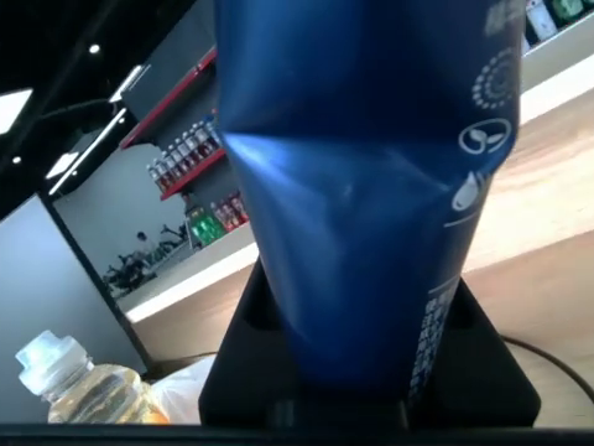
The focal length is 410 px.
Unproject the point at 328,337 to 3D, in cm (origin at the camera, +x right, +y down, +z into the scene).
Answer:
(0.5, 1.8, 6.3)

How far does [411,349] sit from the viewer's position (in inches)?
2.49

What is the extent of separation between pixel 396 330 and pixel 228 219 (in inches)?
98.20

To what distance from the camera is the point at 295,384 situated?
7.1 cm

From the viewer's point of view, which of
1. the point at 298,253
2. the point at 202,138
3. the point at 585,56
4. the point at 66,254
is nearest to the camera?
the point at 298,253

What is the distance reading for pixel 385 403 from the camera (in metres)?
0.07

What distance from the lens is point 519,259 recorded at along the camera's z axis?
1.353 feet

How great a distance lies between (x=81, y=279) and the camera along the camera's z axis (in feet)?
1.82

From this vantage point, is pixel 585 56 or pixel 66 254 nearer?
pixel 585 56

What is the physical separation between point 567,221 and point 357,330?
1.316ft

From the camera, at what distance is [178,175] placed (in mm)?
2449

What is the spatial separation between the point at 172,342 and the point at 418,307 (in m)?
0.65

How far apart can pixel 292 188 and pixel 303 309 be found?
20 mm

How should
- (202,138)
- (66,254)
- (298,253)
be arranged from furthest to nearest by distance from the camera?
(202,138)
(66,254)
(298,253)

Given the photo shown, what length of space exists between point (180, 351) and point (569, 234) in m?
0.57

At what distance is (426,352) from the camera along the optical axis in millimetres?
66

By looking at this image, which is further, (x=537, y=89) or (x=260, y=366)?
(x=537, y=89)

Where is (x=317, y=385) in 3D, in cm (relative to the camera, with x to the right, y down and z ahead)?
(0.4, 2.8, 7.0)

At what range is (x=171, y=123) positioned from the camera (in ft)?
8.23

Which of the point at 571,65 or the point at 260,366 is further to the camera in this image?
the point at 571,65

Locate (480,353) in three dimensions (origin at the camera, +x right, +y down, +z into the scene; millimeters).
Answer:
(34, 24, 73)

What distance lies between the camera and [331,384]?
0.07 metres

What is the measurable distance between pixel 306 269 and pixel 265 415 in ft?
0.09
